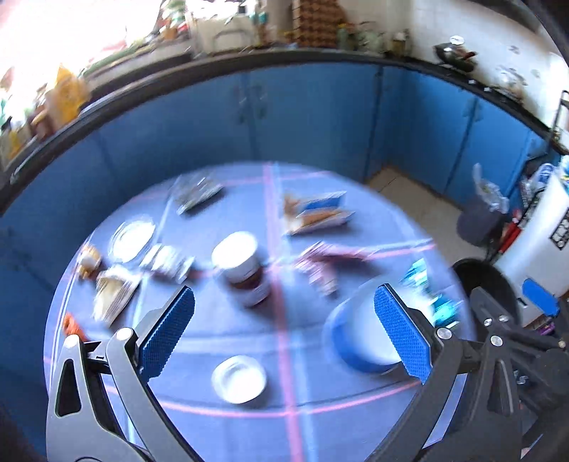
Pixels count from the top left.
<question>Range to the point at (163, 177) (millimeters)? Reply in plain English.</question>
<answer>The range from the camera to the point at (163, 177) is 462 mm.</answer>
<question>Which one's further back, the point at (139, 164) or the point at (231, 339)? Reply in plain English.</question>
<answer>Of the point at (139, 164) and the point at (231, 339), the more distant from the viewpoint is the point at (139, 164).</answer>
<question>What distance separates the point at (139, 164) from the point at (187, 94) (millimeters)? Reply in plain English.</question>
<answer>The point at (139, 164) and the point at (187, 94) are 188 mm apart.</answer>
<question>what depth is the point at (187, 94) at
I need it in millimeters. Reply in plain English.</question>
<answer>The point at (187, 94) sits 384 mm from the camera.</answer>
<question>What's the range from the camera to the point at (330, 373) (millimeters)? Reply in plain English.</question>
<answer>From the viewpoint of this photo, the point at (330, 373) is 155 mm away.</answer>
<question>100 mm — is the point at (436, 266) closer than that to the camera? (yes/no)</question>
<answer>No</answer>
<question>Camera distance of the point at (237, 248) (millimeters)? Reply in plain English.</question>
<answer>Measured from the camera, the point at (237, 248) is 164 mm away.</answer>
